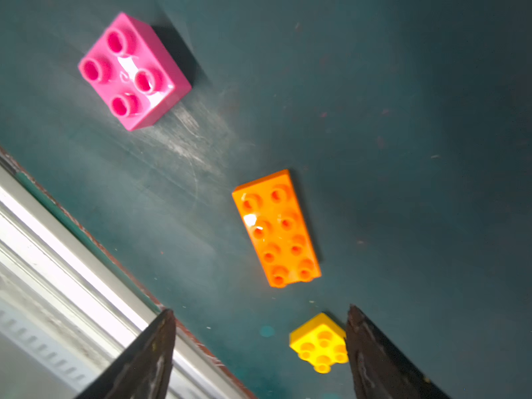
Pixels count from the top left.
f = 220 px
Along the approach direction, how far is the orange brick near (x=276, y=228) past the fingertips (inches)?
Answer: 1.6 inches
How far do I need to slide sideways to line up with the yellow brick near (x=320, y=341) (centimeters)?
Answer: right 4.3 centimeters
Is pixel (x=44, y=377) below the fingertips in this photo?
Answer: yes
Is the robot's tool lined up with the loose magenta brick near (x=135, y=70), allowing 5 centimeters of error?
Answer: no
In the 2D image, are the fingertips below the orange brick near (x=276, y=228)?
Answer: yes
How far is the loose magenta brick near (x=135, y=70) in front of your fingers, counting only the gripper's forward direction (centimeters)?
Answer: 4.4 centimeters
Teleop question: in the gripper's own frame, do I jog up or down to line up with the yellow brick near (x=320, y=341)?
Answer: down
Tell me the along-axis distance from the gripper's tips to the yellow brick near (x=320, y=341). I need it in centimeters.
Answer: 3.4 centimeters
